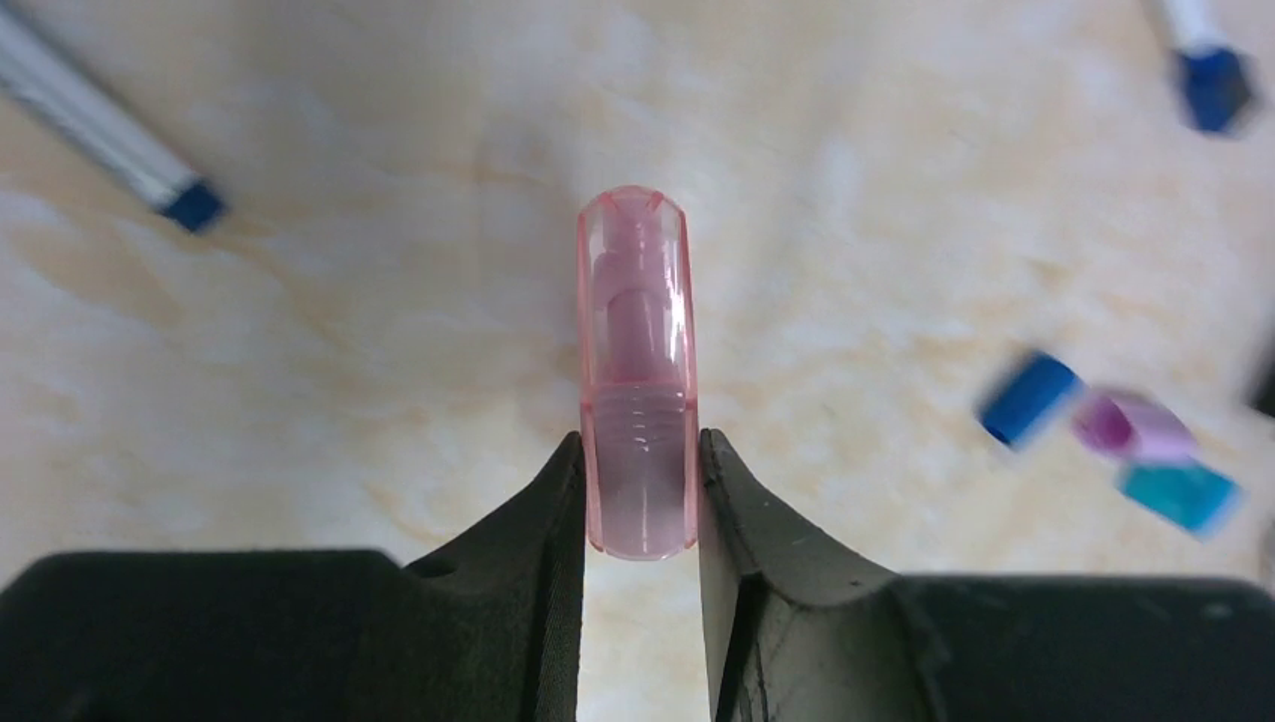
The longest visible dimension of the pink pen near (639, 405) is 7.7 centimetres.
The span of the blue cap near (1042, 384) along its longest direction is 3.3 centimetres.
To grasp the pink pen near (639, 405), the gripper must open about 2.2 centimetres.
